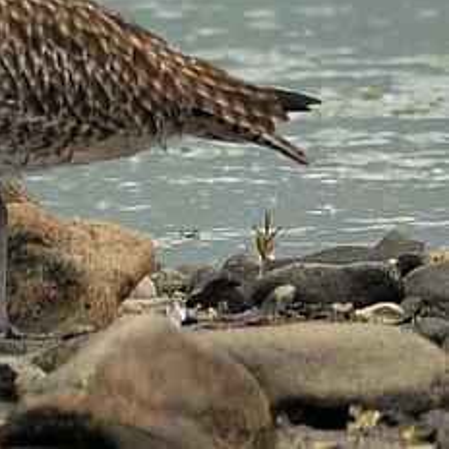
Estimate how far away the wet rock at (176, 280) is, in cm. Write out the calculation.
Edge pixels: (151, 277), (195, 274)
Actual span ≈ 13.5 cm
Span in the image = √((195 − 151)² + (277 − 274)²) = 44 px
Focal length ≈ 6010 px
Distance from the camera = focal length × actual span ÷ span in the image = 6010 × 13.5 ÷ 44 = 1844.0 cm
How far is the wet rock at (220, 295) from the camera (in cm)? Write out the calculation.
Edge pixels: (187, 298), (247, 305)
Actual span ≈ 17.6 cm
Span in the image = √((247 − 187)² + (305 − 298)²) = 60 px
Distance from the camera = focal length × actual span ÷ span in the image = 6010 × 17.6 ÷ 60 = 1762.9 cm
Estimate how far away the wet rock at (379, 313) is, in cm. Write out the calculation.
Edge pixels: (353, 311), (407, 316)
Actual span ≈ 15.1 cm
Span in the image = √((407 − 353)² + (316 − 311)²) = 54 px
Distance from the camera = focal length × actual span ÷ span in the image = 6010 × 15.1 ÷ 54 = 1680.6 cm
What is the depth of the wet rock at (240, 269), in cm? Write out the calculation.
Edge pixels: (213, 262), (266, 273)
Actual span ≈ 16.3 cm
Span in the image = √((266 − 213)² + (273 − 262)²) = 54 px
Distance from the camera = focal length × actual span ÷ span in the image = 6010 × 16.3 ÷ 54 = 1814.1 cm
